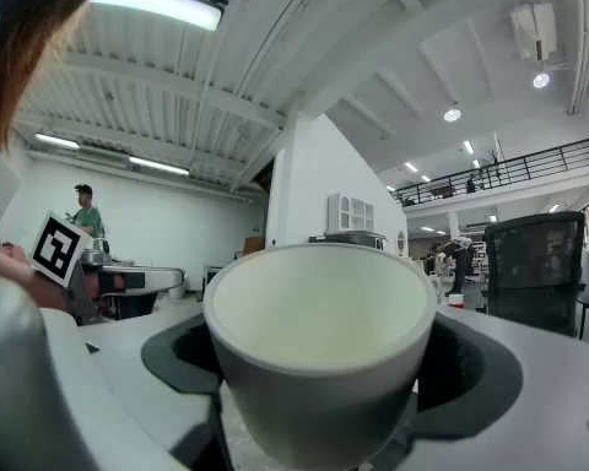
Out of the spot at (x=177, y=162) and the spot at (x=273, y=76), which is closer in?
[A] the spot at (x=273, y=76)
[B] the spot at (x=177, y=162)
-> [A] the spot at (x=273, y=76)
Out of the spot at (x=360, y=112) and the spot at (x=492, y=199), which is closer in?
[A] the spot at (x=492, y=199)
[B] the spot at (x=360, y=112)
-> [A] the spot at (x=492, y=199)
The spot at (x=273, y=76) from the spot at (x=236, y=216), distance?
[A] 8 ft
[B] 13 ft
-> [B] 13 ft
Let me know the depth of the spot at (x=232, y=182).
[A] 21 ft
[B] 15 ft
-> [B] 15 ft
Tell me the distance between the spot at (x=492, y=199) and the spot at (x=360, y=112).
[A] 10 ft
[B] 19 ft
-> [B] 19 ft
